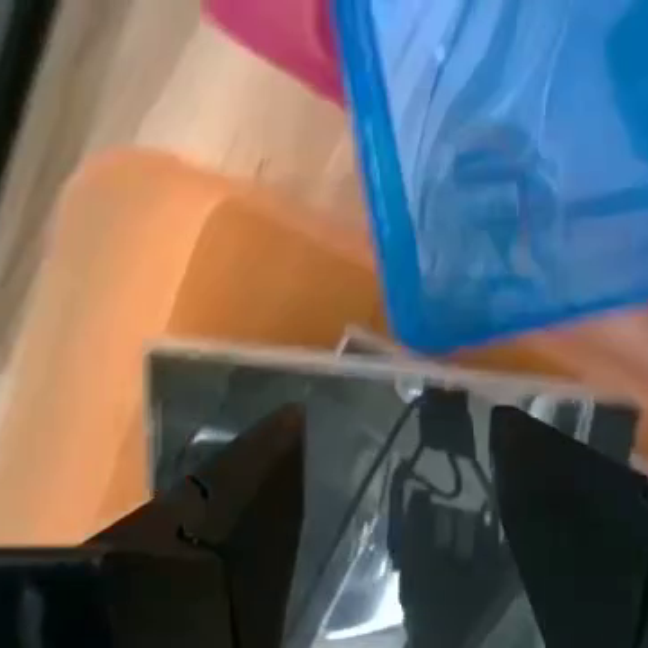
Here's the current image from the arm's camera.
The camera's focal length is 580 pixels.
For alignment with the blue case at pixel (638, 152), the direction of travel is right.
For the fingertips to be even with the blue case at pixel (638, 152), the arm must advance 10.4 centimeters.
